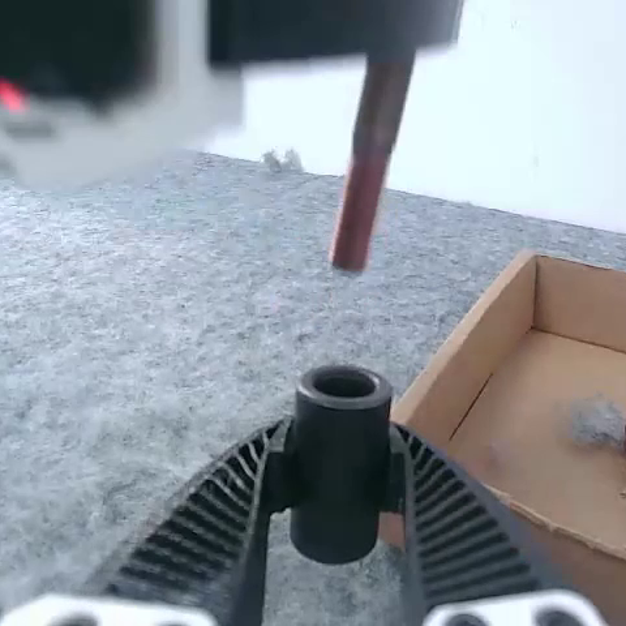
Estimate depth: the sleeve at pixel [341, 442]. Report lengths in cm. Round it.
About 11 centimeters from the camera.

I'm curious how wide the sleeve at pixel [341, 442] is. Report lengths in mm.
The sleeve at pixel [341, 442]: about 19 millimeters.

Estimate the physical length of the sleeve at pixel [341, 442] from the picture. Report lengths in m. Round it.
It comes to about 0.04 meters.

